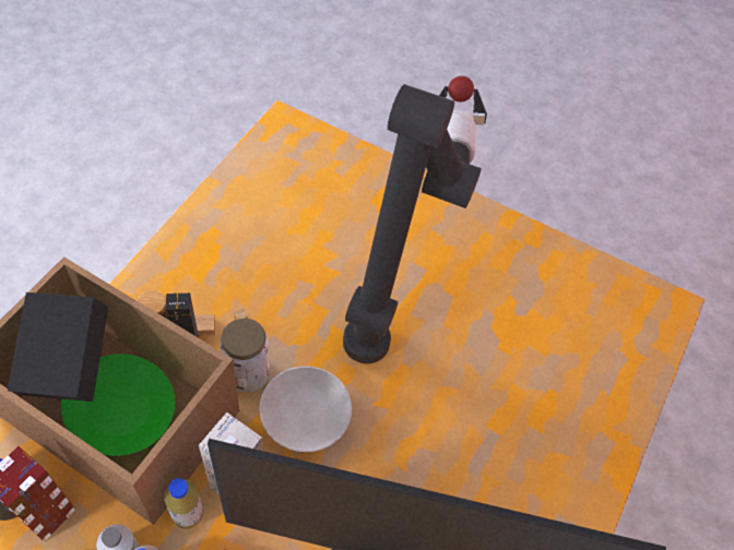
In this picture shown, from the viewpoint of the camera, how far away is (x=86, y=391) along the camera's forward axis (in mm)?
1287

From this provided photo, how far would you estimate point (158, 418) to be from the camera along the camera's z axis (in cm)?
144.9

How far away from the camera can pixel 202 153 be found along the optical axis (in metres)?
2.897

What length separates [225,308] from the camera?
1621 mm

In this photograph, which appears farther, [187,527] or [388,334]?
[388,334]

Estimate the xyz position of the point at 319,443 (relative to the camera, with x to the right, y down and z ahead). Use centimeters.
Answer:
(-8.9, 31.5, 145.9)

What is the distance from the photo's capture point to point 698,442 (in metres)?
2.425

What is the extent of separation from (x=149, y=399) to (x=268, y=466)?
53.9cm

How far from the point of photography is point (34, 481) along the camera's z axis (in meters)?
1.185

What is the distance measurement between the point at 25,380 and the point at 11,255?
1496mm

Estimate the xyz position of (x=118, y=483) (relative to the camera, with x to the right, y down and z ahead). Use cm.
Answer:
(-40.4, 34.1, 125.1)

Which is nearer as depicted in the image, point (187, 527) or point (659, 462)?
point (187, 527)

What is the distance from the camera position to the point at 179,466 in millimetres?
1338

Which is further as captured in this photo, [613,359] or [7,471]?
[613,359]

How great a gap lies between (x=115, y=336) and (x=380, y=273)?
0.566m

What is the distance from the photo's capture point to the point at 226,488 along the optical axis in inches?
44.59

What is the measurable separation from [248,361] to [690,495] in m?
1.551
